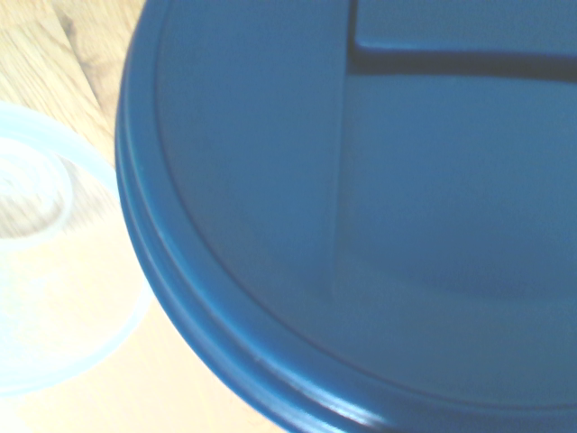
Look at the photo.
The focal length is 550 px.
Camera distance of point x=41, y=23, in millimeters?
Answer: 301 millimeters.
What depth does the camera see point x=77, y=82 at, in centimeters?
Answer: 32.3 centimeters.
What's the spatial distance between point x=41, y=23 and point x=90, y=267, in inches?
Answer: 6.8 inches.
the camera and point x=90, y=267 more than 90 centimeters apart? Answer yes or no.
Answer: No.
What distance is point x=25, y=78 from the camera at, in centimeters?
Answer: 31.5 centimeters.
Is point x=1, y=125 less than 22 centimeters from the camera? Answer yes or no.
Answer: No.
